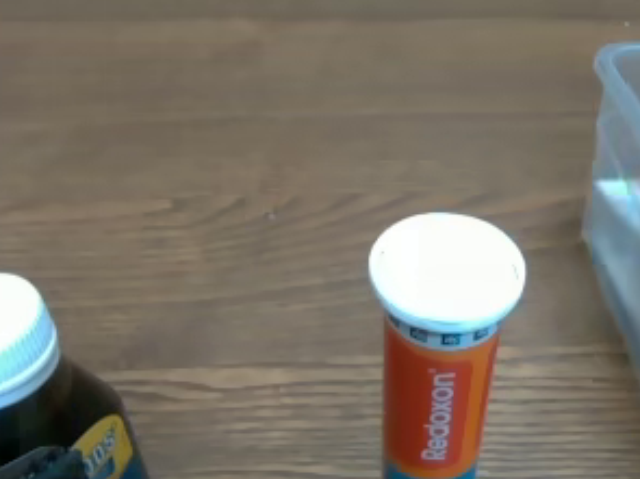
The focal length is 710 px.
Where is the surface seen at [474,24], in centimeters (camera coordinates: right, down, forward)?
(12.8, -17.8, 57.2)

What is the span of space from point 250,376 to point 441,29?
1.218ft

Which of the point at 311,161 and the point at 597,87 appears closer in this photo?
the point at 311,161

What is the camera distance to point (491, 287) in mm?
140

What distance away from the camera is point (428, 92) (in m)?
0.49

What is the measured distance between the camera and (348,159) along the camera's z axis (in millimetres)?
427

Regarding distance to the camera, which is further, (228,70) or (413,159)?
(228,70)

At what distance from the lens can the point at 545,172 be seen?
0.41 meters

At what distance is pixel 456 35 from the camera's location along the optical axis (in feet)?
1.83

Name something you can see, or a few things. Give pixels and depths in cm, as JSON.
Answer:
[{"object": "orange tube", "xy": [443, 402], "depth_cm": 15.2}, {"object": "dark bottle", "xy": [18, 412], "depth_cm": 18.9}]

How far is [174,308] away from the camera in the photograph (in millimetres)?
336

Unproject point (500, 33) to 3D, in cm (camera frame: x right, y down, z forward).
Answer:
(14.7, -16.8, 55.9)

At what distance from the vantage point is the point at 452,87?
19.30 inches

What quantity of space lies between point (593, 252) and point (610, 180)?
5.0cm

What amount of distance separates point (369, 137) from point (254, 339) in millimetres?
176

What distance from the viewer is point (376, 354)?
0.31 m

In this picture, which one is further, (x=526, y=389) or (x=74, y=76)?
(x=74, y=76)

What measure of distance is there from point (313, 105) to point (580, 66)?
0.21 m
